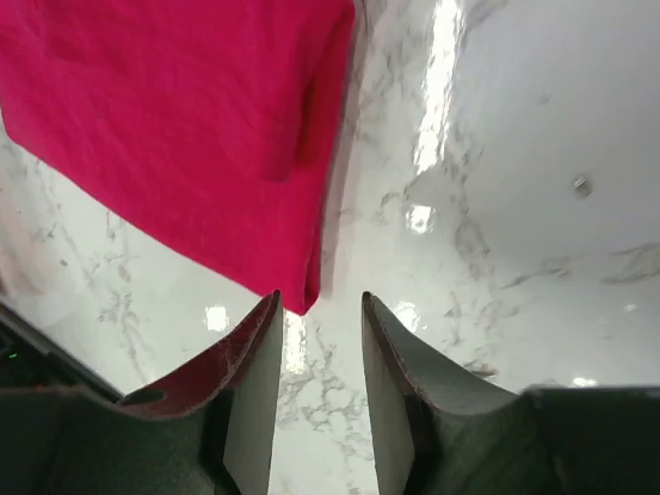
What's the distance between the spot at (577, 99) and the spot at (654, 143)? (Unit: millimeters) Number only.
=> 22
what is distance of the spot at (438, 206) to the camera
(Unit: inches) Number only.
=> 6.3
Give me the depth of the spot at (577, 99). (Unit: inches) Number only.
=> 4.8
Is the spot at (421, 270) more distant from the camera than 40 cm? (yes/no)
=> No
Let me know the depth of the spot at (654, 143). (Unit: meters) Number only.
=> 0.117
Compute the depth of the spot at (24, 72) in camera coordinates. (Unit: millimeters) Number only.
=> 245
